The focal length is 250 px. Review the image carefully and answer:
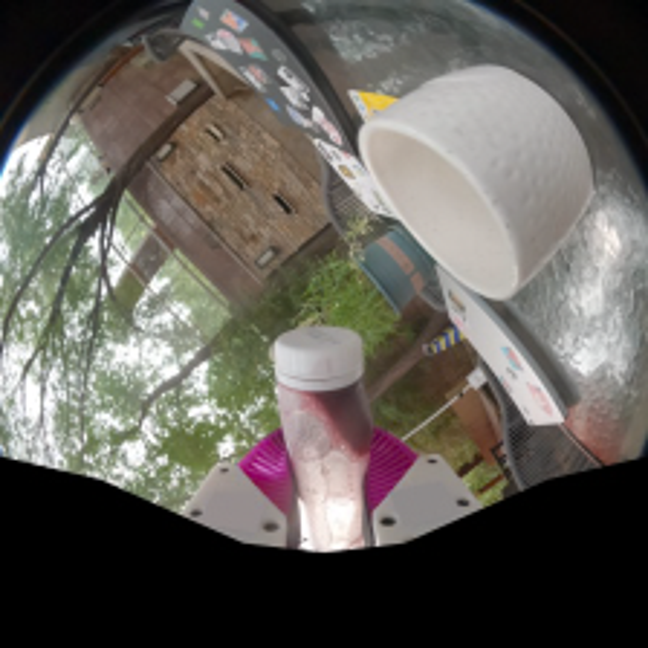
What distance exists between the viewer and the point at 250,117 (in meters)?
2.250

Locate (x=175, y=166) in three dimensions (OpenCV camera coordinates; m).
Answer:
(-2.007, -2.082, 2.404)

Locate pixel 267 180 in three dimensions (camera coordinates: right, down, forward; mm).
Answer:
(-705, -1723, 2671)

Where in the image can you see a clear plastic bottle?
(319,449)

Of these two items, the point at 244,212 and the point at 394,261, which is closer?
the point at 394,261

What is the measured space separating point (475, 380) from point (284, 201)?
3167 mm

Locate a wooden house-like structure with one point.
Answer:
(238, 180)

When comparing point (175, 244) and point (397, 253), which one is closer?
point (397, 253)

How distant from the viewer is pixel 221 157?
8.083 ft

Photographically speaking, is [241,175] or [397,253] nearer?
[397,253]

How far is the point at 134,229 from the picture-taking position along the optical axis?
8.854 ft

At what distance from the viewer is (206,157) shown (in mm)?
2431

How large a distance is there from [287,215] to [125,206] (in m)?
2.570

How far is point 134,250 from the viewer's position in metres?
2.812

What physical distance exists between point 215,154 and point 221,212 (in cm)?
81.8

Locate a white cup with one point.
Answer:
[481,175]

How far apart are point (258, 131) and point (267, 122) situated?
0.160 metres

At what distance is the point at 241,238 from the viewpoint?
9.681ft

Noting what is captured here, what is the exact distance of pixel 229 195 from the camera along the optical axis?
2700mm

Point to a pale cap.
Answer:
(319, 360)

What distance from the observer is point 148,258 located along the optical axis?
290.1 centimetres
